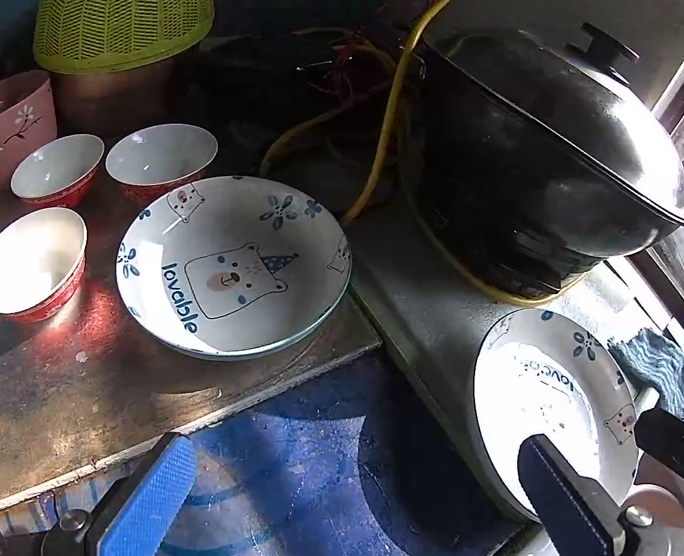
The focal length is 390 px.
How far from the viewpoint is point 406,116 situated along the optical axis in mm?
441

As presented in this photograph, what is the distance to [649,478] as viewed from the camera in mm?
322

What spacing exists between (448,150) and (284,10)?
1.700 feet

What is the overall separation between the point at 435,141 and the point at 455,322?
156mm

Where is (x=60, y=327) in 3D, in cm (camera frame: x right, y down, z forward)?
(-22.6, 3.2, 24.9)

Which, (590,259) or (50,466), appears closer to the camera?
(50,466)

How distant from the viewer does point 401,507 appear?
228 mm

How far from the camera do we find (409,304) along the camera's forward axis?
32.2 centimetres

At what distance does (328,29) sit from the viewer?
473 millimetres

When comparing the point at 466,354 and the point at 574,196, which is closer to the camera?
the point at 574,196

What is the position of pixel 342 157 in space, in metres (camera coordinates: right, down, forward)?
(-0.001, -0.137, 0.426)

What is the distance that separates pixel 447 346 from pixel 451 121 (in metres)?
0.178

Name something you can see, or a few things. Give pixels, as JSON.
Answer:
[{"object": "green mesh food cover", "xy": [123, 8]}, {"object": "pink cup", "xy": [4, 128]}]

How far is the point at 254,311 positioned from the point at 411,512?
0.610 feet

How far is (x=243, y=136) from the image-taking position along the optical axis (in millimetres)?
453

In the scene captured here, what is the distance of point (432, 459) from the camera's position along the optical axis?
255 mm

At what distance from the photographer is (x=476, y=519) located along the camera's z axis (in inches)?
9.02
